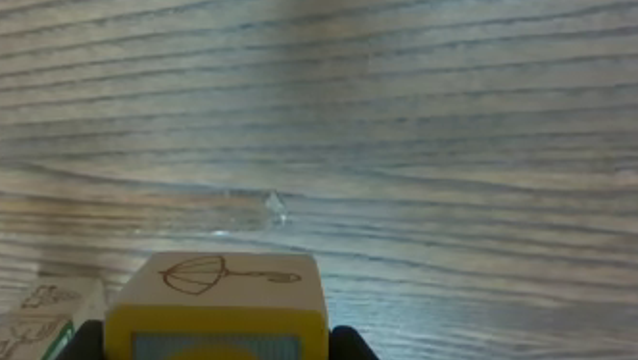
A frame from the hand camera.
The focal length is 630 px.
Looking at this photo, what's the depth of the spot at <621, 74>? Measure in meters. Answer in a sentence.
Seen from the camera, the spot at <621, 74> lies at a depth of 0.223 meters.
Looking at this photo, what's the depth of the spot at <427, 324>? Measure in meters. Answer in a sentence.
Seen from the camera, the spot at <427, 324> lies at a depth of 0.261 meters.
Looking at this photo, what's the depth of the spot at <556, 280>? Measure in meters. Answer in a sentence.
Seen from the camera, the spot at <556, 280> lies at a depth of 0.252 meters.
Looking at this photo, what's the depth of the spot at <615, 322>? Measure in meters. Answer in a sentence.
Seen from the camera, the spot at <615, 322> lies at a depth of 0.257 meters.
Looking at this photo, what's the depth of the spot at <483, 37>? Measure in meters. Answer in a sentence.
Seen from the camera, the spot at <483, 37> lies at a depth of 0.219 meters.
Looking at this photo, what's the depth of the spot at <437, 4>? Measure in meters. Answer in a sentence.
Seen from the camera, the spot at <437, 4> lies at a depth of 0.216 meters.
